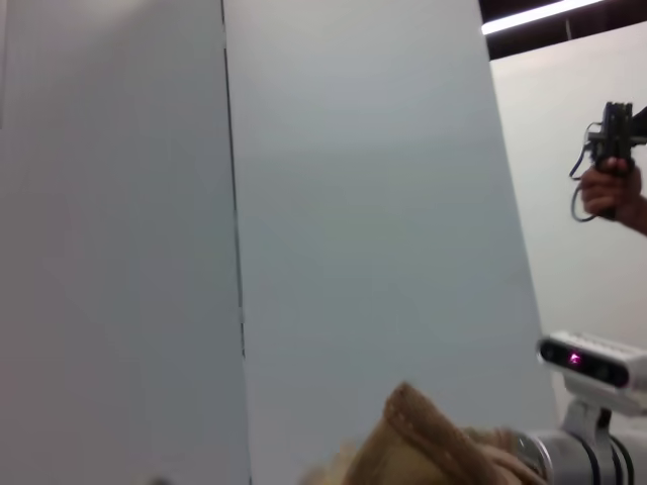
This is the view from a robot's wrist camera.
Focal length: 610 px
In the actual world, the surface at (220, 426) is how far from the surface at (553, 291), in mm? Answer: 2245 mm
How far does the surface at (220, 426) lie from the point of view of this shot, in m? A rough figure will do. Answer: 0.85 m
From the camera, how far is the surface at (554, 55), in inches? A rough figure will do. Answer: 123 in
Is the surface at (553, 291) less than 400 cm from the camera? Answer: Yep
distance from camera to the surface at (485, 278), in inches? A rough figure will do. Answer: 33 in
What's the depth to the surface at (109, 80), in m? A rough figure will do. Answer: 0.76 m
